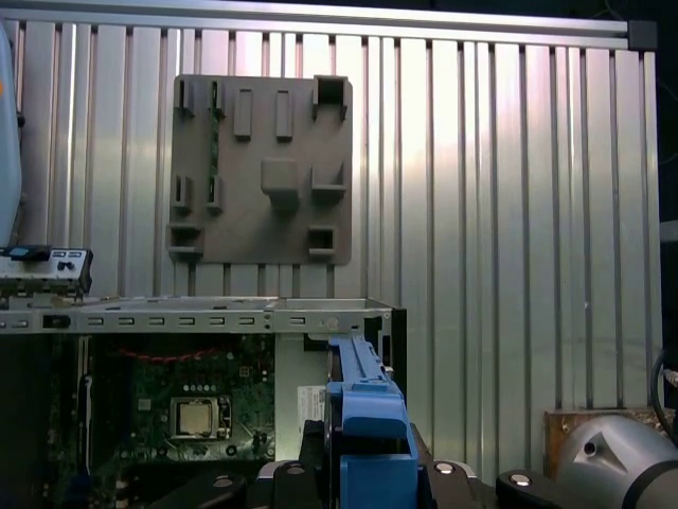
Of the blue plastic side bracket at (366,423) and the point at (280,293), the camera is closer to the blue plastic side bracket at (366,423).
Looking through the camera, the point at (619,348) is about 51.4 centimetres away.
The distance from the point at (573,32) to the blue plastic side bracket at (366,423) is 60.5 centimetres.
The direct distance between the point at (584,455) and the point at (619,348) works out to 14.1 centimetres.
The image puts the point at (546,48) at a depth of 52.4 centimetres.
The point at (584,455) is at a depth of 46.1 centimetres.
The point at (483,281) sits 50.3 centimetres from the camera.
